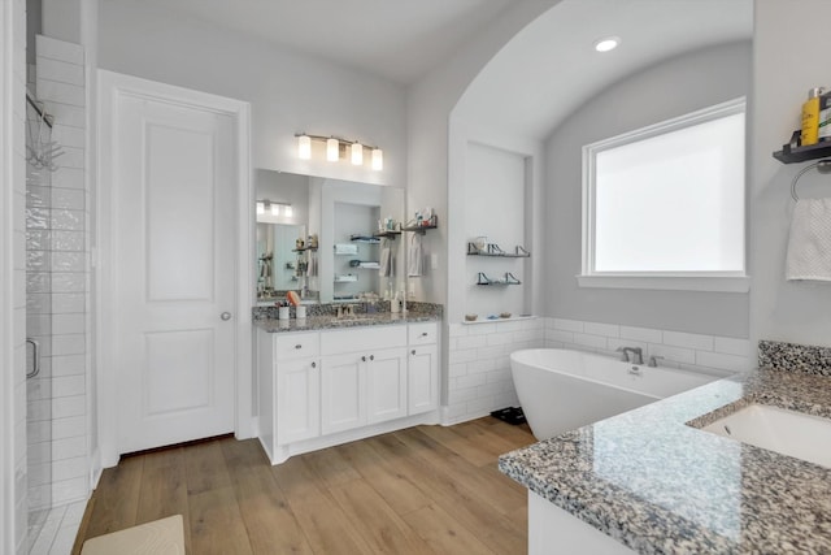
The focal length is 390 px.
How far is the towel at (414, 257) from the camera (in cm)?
340.2
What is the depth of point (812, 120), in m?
1.31
